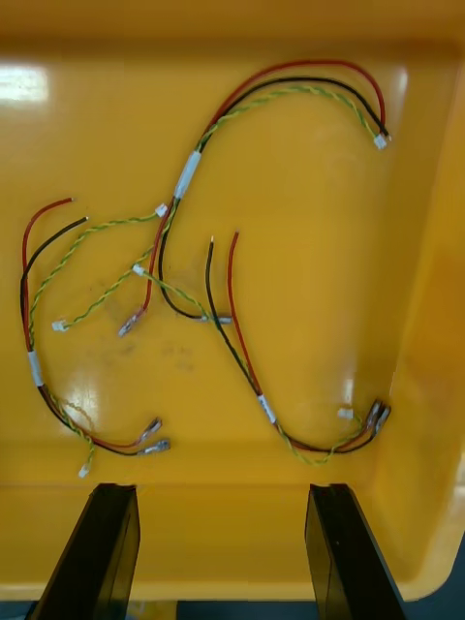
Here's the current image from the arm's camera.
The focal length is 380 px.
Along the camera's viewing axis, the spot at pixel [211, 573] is 21.9 cm out.
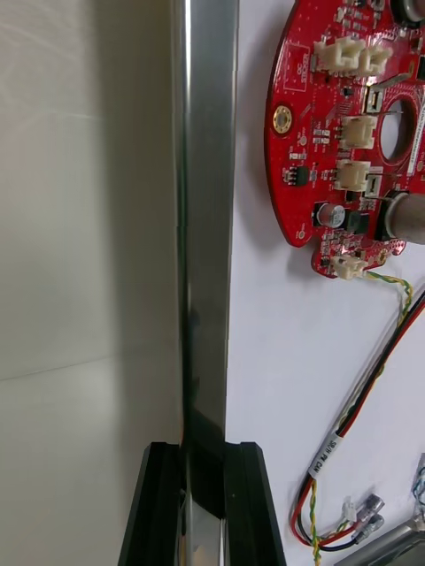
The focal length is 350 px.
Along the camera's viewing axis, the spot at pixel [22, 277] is 10.0 cm out.
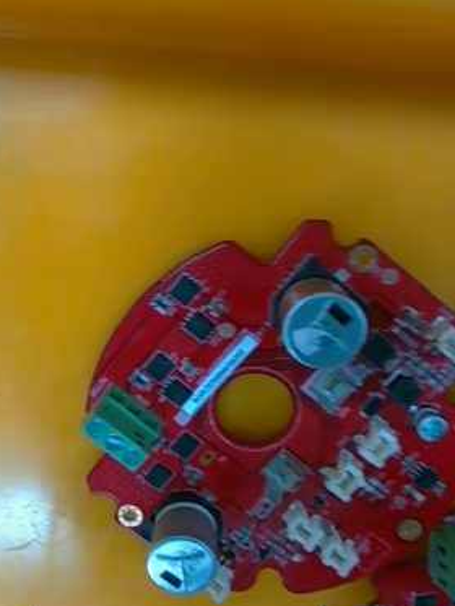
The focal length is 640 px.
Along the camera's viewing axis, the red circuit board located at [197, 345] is 14.6 cm out.
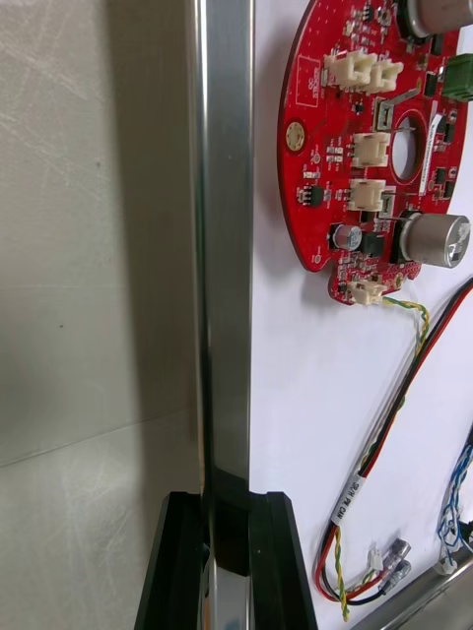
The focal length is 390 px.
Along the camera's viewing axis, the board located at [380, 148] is 9.6 cm out.
